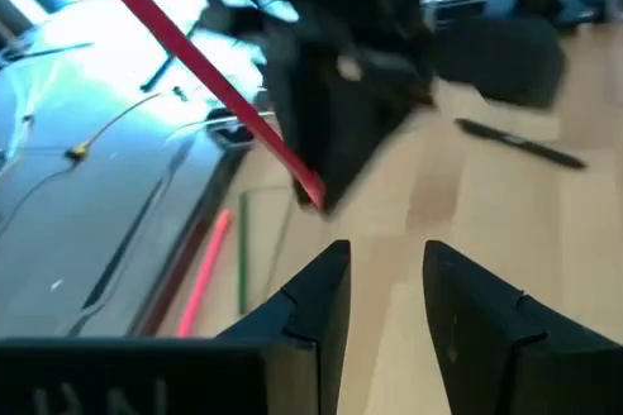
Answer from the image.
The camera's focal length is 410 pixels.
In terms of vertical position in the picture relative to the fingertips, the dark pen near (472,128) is further up.
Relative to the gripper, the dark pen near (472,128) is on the right.
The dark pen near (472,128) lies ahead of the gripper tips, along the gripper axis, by 35.3 cm.
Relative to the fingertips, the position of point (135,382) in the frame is lower.
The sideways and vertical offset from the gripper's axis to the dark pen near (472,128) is 12.2 cm right and 3.3 cm down.
